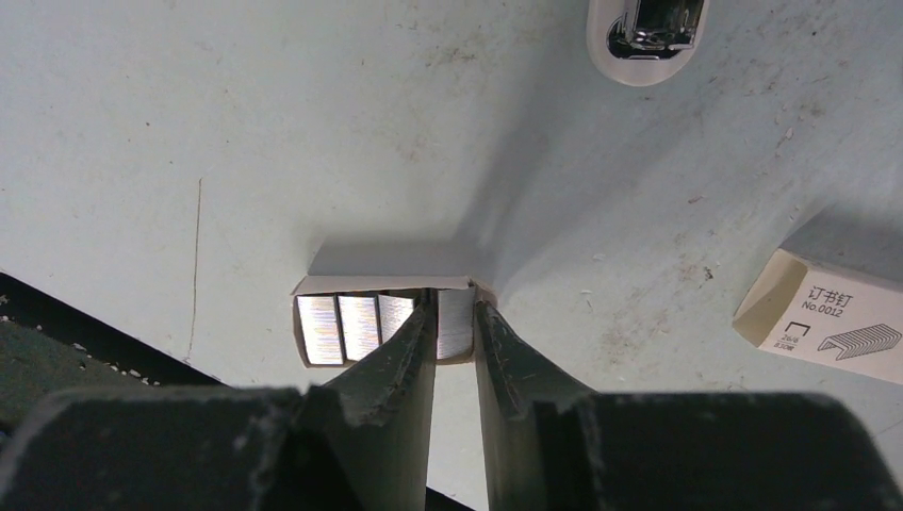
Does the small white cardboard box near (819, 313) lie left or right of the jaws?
right
